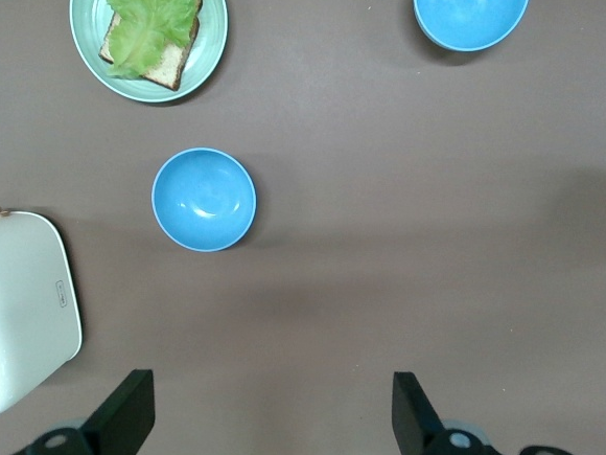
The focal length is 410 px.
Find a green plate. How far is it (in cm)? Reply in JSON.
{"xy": [92, 13], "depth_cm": 51.6}
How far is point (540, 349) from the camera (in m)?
0.607
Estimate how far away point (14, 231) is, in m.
0.513
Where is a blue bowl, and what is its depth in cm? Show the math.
Pixel: (204, 194)
Edge pixels: (166, 162), (241, 237)
Span in the image = sqrt((241 - 166)**2 + (237 - 162)**2) = 106 px
True span ~ 13.5 cm
Distance from the camera = focal length * true span / span in the image = 410 * 13.5 / 106 = 52.2 cm
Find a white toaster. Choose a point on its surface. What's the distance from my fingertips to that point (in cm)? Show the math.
Where the fingertips would meet: pixel (275, 380), depth ~ 16.4 cm
White toaster: pixel (22, 326), depth ~ 48.5 cm
Ahead = object depth - fingertip depth = 48.5 - 16.4 = 32.1 cm
Right of the fingertips ~ -32.7 cm
Down from the fingertips ~ 5.8 cm
Distance = sqrt(ahead**2 + right**2 + down**2) = sqrt(32.1**2 + (-32.7)**2 + 5.8**2) = 46.2 cm
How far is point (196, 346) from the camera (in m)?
0.619
